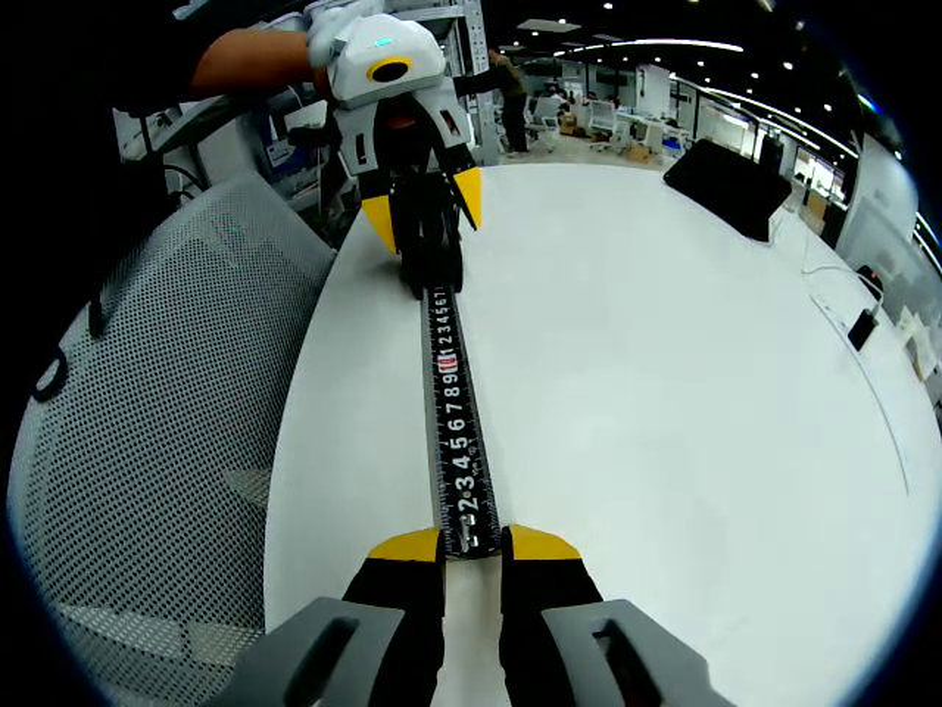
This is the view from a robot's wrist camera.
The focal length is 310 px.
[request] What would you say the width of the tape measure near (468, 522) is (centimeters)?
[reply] Maybe 2.5cm.
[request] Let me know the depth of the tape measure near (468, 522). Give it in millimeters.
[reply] The tape measure near (468, 522) sits about 117mm away.
